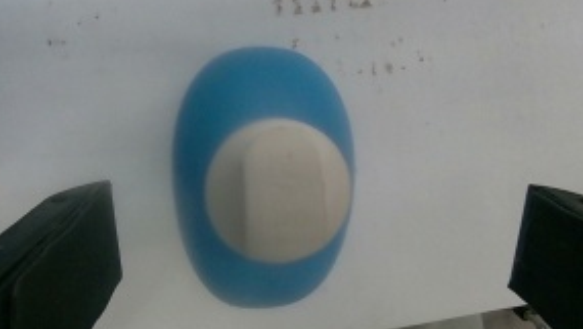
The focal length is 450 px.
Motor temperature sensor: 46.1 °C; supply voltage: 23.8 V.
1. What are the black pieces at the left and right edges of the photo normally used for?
They are normally used for grasping and holding objects.
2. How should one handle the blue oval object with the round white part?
It should be held gently but firmly by its longer blue sides, without pressing on the round white part.
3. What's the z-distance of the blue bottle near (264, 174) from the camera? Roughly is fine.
9 cm
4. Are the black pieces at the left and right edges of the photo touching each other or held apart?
They are held apart, with a gap between them.
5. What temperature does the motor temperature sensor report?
46.1 °C
